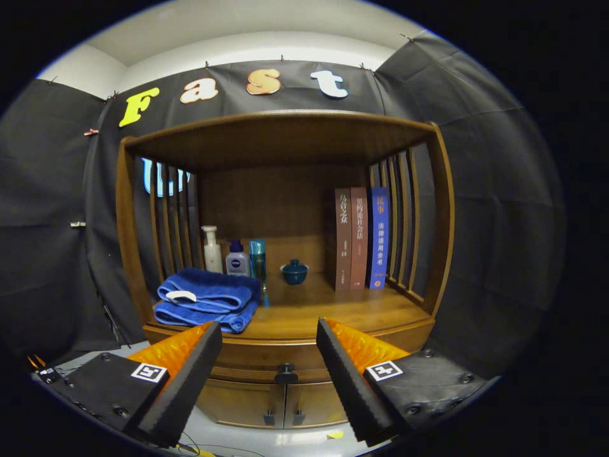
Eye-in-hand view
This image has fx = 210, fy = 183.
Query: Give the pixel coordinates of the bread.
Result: This photo doesn't show any bread.
